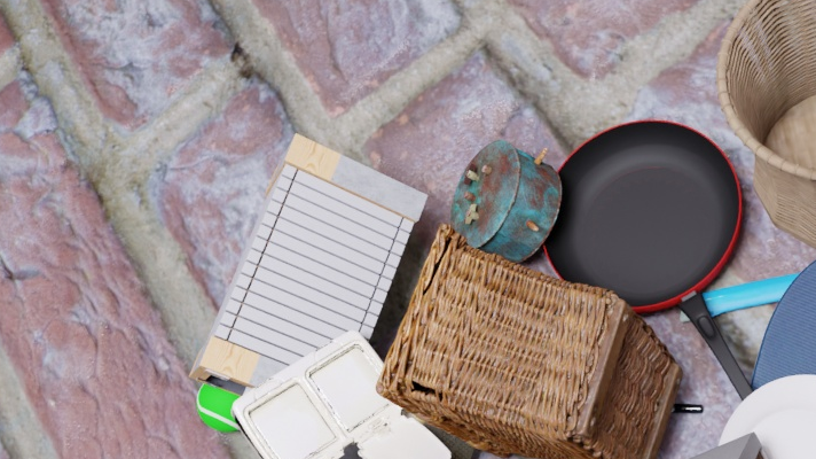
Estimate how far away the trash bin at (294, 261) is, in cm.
108.9
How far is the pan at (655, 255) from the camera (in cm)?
106.2
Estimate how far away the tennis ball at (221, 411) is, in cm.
115.0
